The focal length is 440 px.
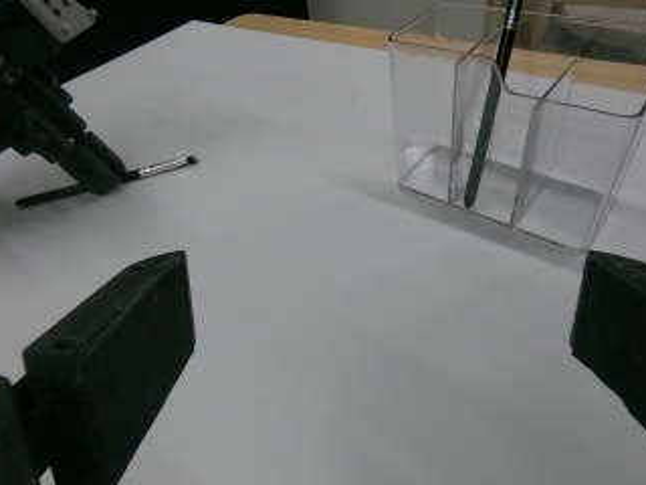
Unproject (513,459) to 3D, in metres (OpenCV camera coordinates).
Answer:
(0.076, 0.087, 0.172)

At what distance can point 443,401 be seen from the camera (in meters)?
0.193

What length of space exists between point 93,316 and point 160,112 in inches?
16.52

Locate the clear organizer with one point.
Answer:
[531, 130]

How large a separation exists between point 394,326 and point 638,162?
0.671 ft

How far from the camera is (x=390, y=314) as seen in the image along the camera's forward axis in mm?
231

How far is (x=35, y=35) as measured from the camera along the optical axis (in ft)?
0.874

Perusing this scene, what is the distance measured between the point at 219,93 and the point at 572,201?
35.7cm

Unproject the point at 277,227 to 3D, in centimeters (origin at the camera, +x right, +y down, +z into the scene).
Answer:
(-3.0, -1.0, 29.4)

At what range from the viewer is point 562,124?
196mm

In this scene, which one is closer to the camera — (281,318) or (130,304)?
(130,304)

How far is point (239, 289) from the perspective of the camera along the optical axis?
260 millimetres

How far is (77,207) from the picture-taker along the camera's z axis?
1.141 ft

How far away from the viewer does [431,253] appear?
255mm

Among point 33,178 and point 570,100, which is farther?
point 33,178

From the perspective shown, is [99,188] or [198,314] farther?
[99,188]

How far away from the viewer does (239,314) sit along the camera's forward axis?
0.248 metres

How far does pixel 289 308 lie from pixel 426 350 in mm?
78
